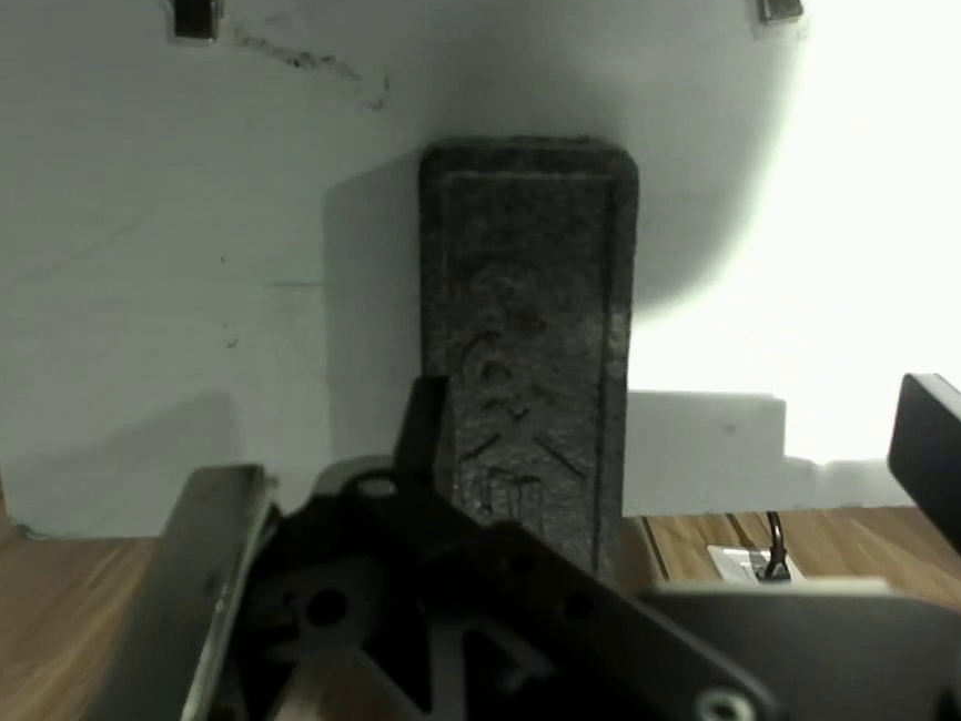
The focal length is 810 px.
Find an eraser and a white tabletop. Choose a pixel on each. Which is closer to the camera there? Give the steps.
Eraser: at (529, 256), depth: about 18.3 cm
White tabletop: at (143, 188), depth: about 20.9 cm
Compare the depths: 18.3 < 20.9
Answer: eraser
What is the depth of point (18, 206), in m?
0.210
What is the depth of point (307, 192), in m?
0.208
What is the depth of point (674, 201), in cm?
20.8
